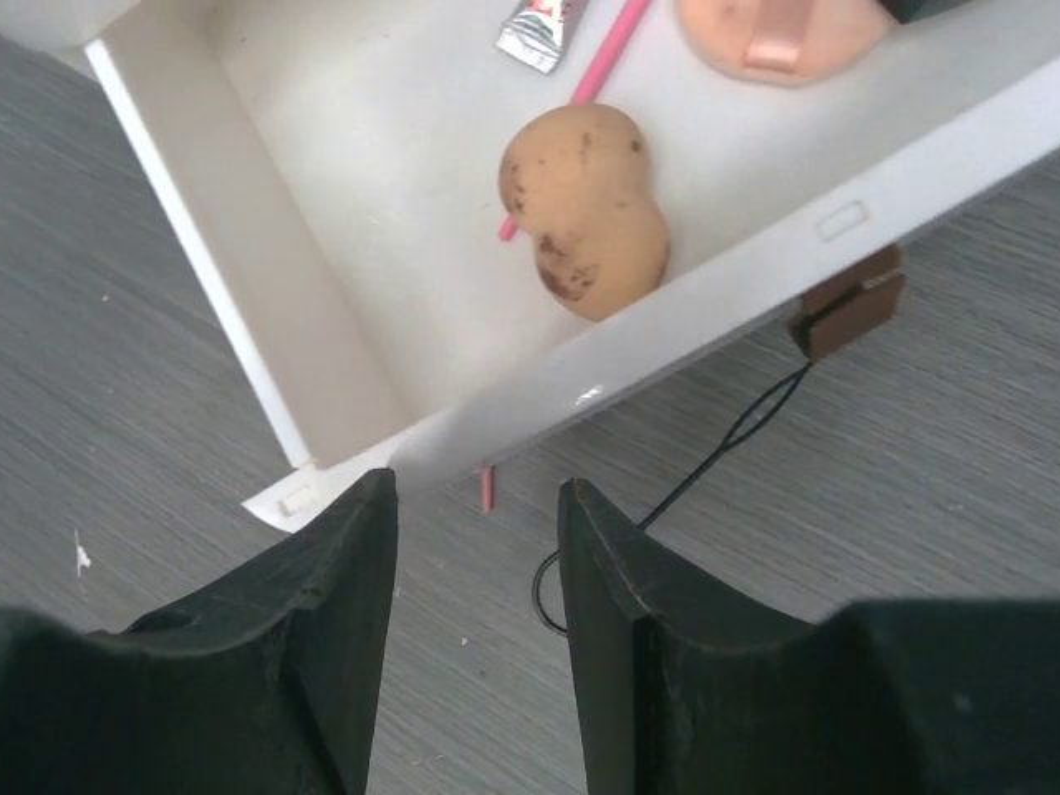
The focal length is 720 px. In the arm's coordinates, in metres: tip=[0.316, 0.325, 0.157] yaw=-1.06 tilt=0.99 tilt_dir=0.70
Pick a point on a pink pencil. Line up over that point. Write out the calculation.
Pink pencil: pixel (623, 33)
Going straight down, the gripper lands at: (578, 484)
Error right in the picture: about 0.029 m
Error up in the picture: about 0.126 m
Picture right, in the arm's axes = (cos(yaw), sin(yaw)) = (cos(-1.06), sin(-1.06)) = (0.489, -0.872)
Picture up, in the arm's axes = (-sin(yaw), cos(yaw)) = (0.872, 0.489)
Move = error right * picture right + error up * picture up = 0.029 * (0.489, -0.872) + 0.126 * (0.872, 0.489) = (0.124, 0.036) m
Target = tip + move = (0.316, 0.325) + (0.124, 0.036) = (0.440, 0.361) m
Distance to move = sqrt(0.124^2 + 0.036^2) = 0.129 m
Lined up before the move (within 0.02 m)? 0.129 >= 0.02, so no
